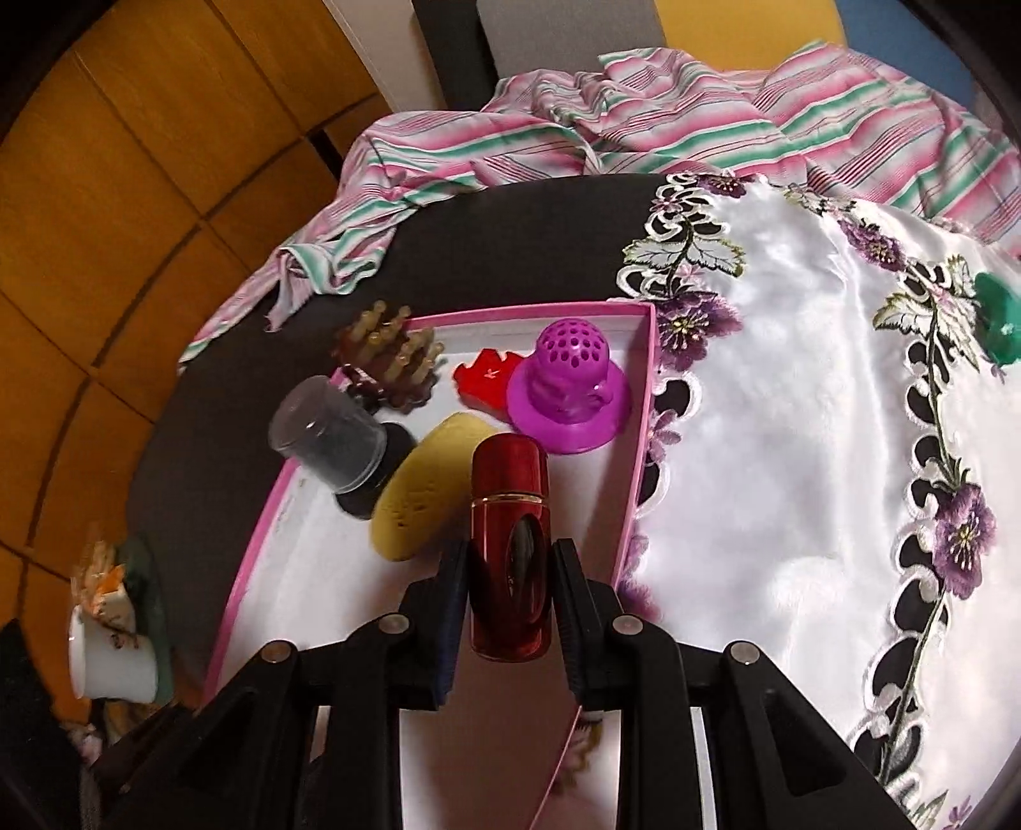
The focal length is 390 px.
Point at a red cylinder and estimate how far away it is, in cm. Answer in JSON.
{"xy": [508, 592], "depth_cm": 10.6}
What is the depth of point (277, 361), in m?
0.34
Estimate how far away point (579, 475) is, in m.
0.17
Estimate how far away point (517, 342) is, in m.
0.21
